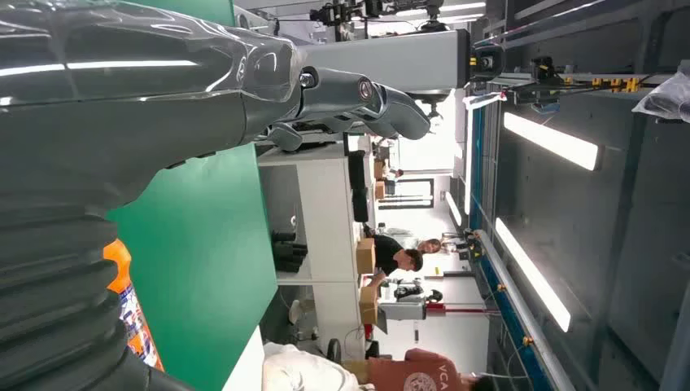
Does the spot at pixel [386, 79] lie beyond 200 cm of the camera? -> no
